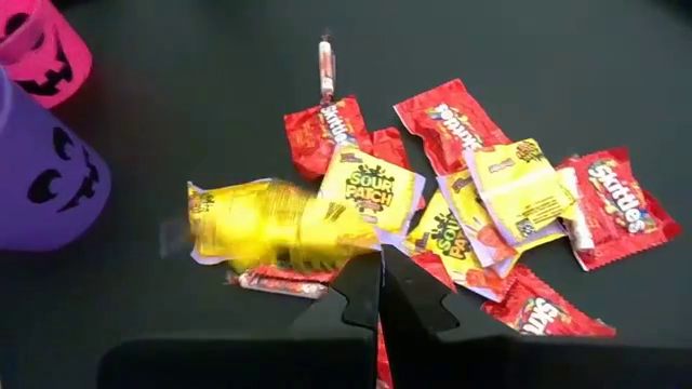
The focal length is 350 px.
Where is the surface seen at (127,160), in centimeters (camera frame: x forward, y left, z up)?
(34.9, 22.4, 3.5)

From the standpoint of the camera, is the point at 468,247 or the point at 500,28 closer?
the point at 468,247

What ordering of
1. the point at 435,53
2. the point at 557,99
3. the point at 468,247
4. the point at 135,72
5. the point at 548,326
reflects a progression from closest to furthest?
the point at 548,326 < the point at 468,247 < the point at 557,99 < the point at 435,53 < the point at 135,72

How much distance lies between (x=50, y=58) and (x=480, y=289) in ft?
1.512

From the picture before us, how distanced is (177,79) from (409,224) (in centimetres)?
29.8

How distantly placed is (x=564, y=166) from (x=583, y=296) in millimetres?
101

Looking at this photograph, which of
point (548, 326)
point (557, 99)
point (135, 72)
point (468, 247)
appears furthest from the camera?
point (135, 72)

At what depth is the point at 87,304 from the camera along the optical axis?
0.296 meters

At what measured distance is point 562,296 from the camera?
0.253 m

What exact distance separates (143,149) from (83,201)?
73 mm

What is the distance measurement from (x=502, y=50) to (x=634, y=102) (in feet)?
0.405

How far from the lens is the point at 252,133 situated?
0.343 metres

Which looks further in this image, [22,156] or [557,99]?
[557,99]

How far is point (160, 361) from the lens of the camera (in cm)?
3.5

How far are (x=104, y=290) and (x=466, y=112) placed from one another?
353mm

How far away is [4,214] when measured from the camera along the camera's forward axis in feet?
0.828

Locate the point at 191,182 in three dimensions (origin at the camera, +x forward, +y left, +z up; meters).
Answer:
(0.329, 0.149, 0.012)

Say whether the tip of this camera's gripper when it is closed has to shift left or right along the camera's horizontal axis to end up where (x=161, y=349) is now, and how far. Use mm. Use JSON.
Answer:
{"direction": "left", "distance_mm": 29}

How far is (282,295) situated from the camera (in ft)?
0.912

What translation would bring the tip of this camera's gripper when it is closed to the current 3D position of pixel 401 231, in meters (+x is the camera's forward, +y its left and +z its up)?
(0.171, -0.031, -0.011)

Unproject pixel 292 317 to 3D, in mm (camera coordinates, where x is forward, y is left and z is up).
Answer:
(271, 44, -94)

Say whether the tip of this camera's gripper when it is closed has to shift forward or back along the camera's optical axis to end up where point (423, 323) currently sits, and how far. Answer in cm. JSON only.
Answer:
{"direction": "back", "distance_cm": 4.9}

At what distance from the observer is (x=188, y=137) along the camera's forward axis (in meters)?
0.350

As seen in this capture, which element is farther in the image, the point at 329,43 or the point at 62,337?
the point at 329,43

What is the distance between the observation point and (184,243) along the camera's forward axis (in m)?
0.306

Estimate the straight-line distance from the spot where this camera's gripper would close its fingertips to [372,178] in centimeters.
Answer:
17.6

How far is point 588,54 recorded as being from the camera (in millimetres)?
330
